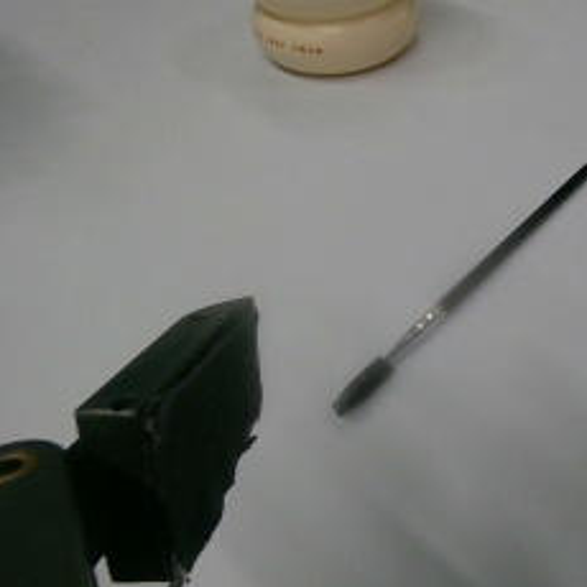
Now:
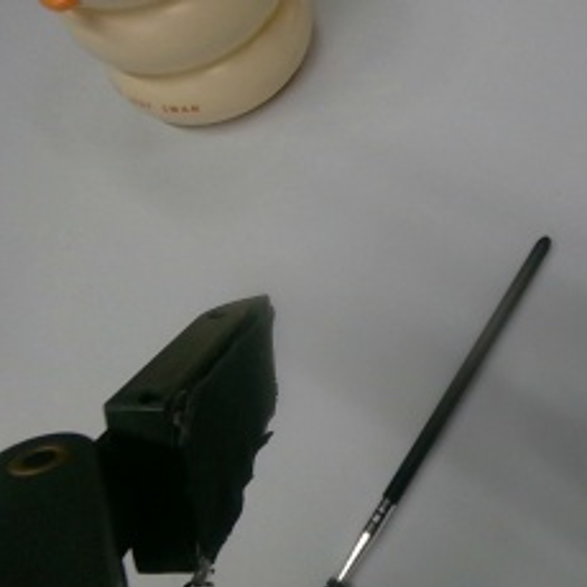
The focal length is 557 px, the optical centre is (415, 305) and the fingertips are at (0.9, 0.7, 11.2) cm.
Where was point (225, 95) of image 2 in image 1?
[342, 50]
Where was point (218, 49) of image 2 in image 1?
[345, 7]
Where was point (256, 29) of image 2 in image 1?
[381, 2]
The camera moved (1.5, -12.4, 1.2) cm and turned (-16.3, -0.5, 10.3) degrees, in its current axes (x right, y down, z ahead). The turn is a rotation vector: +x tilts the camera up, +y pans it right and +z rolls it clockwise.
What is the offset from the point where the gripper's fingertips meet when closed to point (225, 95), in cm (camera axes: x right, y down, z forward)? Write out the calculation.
In image 1: (342, 50)
Lens distortion: small
Without the rotation = (342, 50) rotated by (16.3, 0.5, -10.3) degrees = (264, -154)
Shift in y = -154 − 95 = -249 px
Pixels from centre = -154 − 305 = -459 px
Depth = (focal length × move down − pixels from centre × move ahead) / shift = (557 × (-12.4) − (-459) × 1.2) / (-249) = (-6906.8 − (-550.8)) / (-249) = -6356 / (-249) = 25.5 cm
Right of the camera = (x − centre x) × depth / focal length = (225 − 415) × 25.5 / 557 = -8.7 cm
Down from the camera = (y − centre y) × depth / focal length = (95 − 305) × 25.5 / 557 = -9.6 cm
From the fingertips = (right, down, depth) − fingertips = (-8.7, -9.6, 25.5) − (0.9, 0.7, 11.2) = (-9.6, -10.3, 14.3) cm
Between the fingers? no
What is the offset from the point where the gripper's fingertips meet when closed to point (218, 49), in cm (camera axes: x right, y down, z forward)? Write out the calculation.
In image 1: (345, 7)
Lens distortion: small
Without the rotation = (345, 7) rotated by (16.3, 0.5, -10.3) degrees = (254, -216)
Shift in y = -216 − 49 = -265 px
Pixels from centre = -216 − 305 = -521 px
Depth = (focal length × move down − pixels from centre × move ahead) / shift = (557 × (-12.4) − (-521) × 1.2) / (-265) = (-6906.8 − (-625.2)) / (-265) = -6281.6 / (-265) = 23.7 cm
Right of the camera ≈ -8.5 cm
Down from the camera ≈ -11.0 cm
From the fingertips = (right, down, depth) − fingertips = (-8.5, -11.0, 23.7) − (0.9, 0.7, 11.2) = (-9.4, -11.7, 12.5) cm
Between the fingers? no
